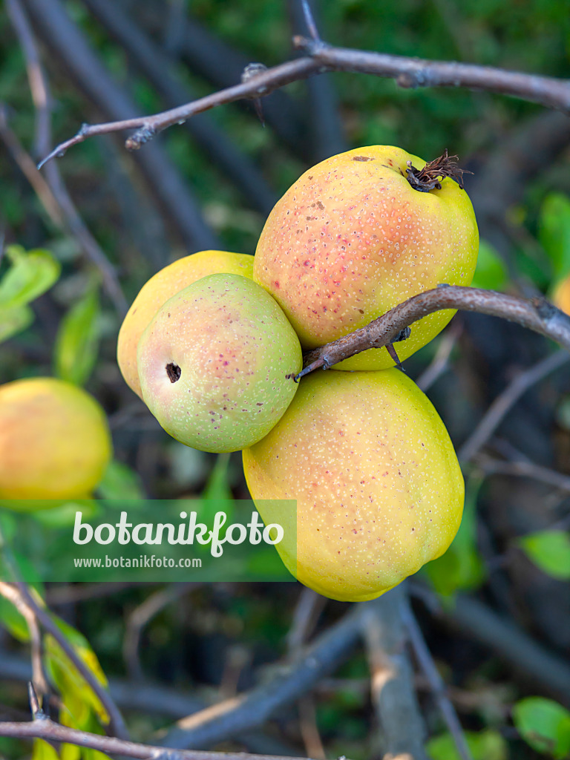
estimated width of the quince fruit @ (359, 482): 49 millimeters.
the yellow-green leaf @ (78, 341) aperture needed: 16 millimeters.
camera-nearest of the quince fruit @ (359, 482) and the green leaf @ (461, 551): The quince fruit.
